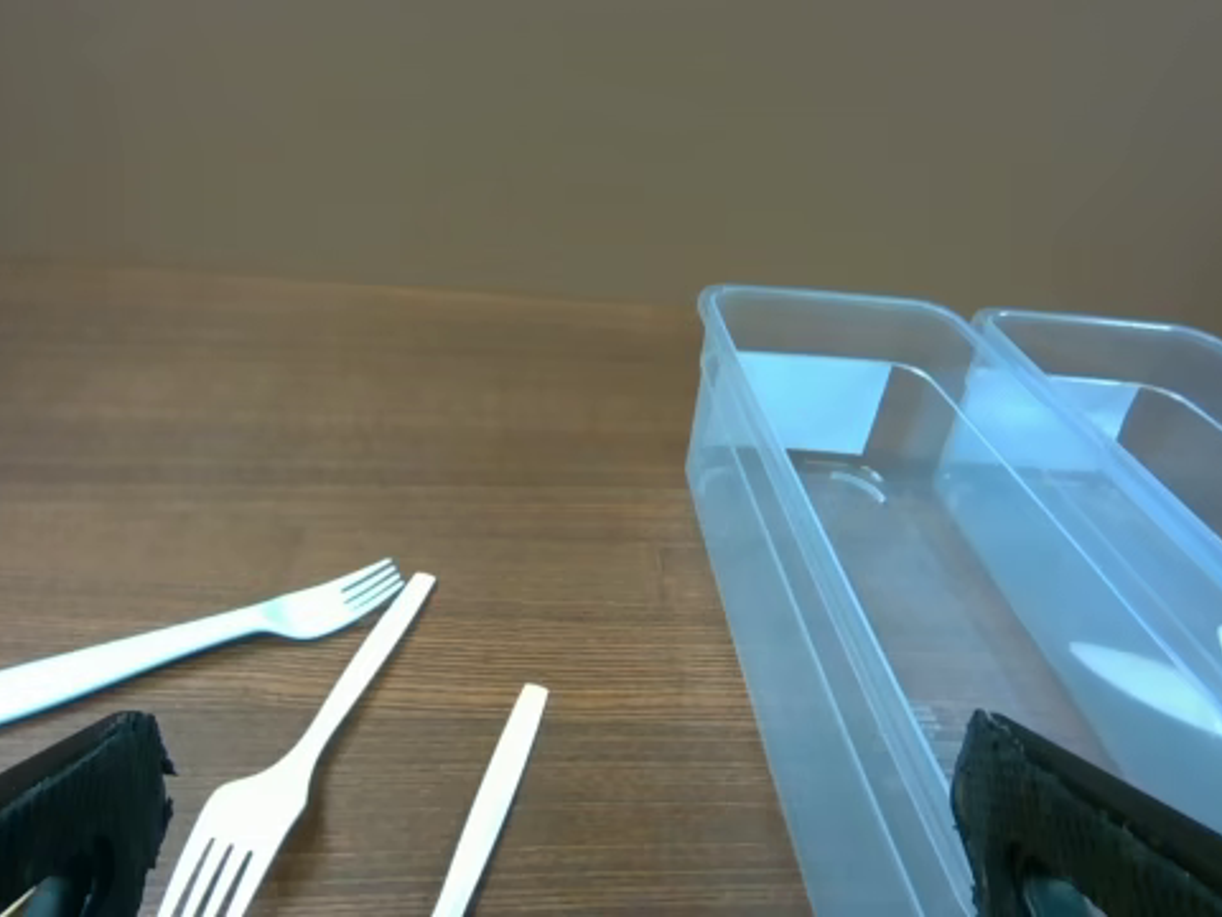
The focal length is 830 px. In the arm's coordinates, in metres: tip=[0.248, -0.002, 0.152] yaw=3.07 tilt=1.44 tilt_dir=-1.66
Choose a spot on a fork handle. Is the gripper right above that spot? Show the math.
Fork handle: at (16, 691)
Spot straight below the gripper: below the picture
Error right in the picture ~ -0.173 m
Error up in the picture ~ 0.130 m
Picture right, in the arm's axes = (cos(yaw), sin(yaw)) = (cos(3.07), sin(3.07)) = (-0.997, 0.072)
Picture up, in the arm's axes = (-sin(yaw), cos(yaw)) = (-0.072, -0.997)
Move = error right * picture right + error up * picture up = -0.173 * (-0.997, 0.072) + 0.130 * (-0.072, -0.997) = (0.163, -0.142) m
New position = tip + move = (0.248, -0.002) + (0.163, -0.142) = (0.411, -0.144) m
Distance to move = sqrt(0.163**2 + (-0.142)**2) = 0.216 m
Lined up (within 0.02 m)? 0.216 >= 0.02, so no
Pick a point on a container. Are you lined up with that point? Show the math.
Container: at (938, 594)
Spot straight below the gripper: below the picture
Error right in the picture ~ 0.191 m
Error up in the picture ~ 0.222 m
Picture right, in the arm's axes = (cos(yaw), sin(yaw)) = (cos(3.07), sin(3.07)) = (-0.997, 0.072)
Picture up, in the arm's axes = (-sin(yaw), cos(yaw)) = (-0.072, -0.997)
Move = error right * picture right + error up * picture up = 0.191 * (-0.997, 0.072) + 0.222 * (-0.072, -0.997) = (-0.206, -0.208) m
New position = tip + move = (0.248, -0.002) + (-0.206, -0.208) = (0.042, -0.210) m
Distance to move = sqrt((-0.206)**2 + (-0.208)**2) = 0.293 m
Lined up (within 0.02 m)? 0.293 >= 0.02, so no
